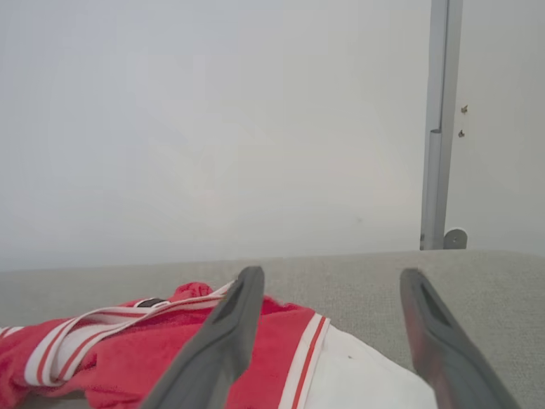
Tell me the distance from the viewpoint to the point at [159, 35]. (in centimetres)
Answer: That's 47.1 centimetres.
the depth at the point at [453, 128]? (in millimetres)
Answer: 496 millimetres from the camera.
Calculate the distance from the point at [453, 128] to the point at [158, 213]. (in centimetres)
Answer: I'd say 48.2 centimetres.
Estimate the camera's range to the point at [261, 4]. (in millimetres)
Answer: 436 millimetres or so.
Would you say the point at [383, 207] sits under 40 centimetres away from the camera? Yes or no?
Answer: No
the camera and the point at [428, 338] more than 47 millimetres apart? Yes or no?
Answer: Yes
